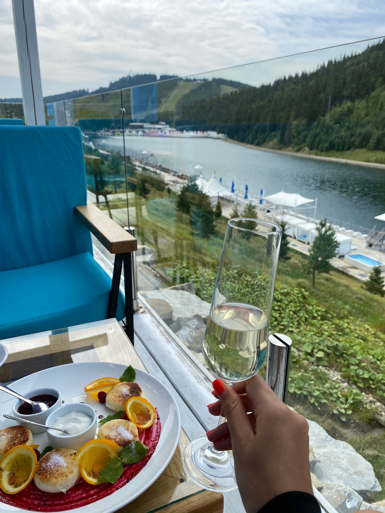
[request] Camera distance of the small white bowl of sour cream at (72, 424)?
[reply] 43.7 centimetres
[request] closest to cam between pixel (253, 334) and pixel (42, 354)?
[reply] pixel (253, 334)
[request] Pixel (258, 258) vs the glass foot: is the first one nearer the camera?
[reply] yes
[request] camera to the champagne flute distance pls
[reply] 39.2 centimetres
[request] The small white bowl of sour cream at (72, 424) to the champagne flute at (235, 331), how far?
[reply] 19.4 centimetres
[request] Distance from the glass foot at (209, 465) to pixel (42, 354)?
[reply] 28.4 centimetres
[request] Give the depth of pixel (86, 416) relative to the camera.
[reply] 44.6 centimetres
[request] Next, the distance between pixel (253, 334) and pixel (258, 258).
[reply] 7.0 centimetres
